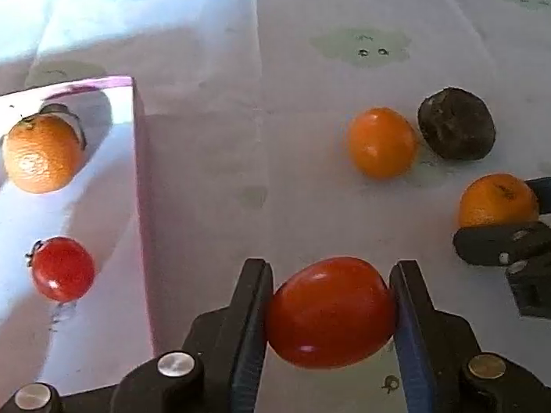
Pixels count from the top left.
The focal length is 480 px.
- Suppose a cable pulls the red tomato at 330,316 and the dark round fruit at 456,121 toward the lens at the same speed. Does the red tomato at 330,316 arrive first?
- Yes.
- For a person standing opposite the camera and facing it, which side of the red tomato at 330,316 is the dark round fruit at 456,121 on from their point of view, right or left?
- Left.
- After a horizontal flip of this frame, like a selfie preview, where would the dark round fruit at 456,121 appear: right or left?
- Left.
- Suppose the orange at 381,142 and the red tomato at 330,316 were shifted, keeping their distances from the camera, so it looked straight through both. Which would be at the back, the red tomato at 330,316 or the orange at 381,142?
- The orange.
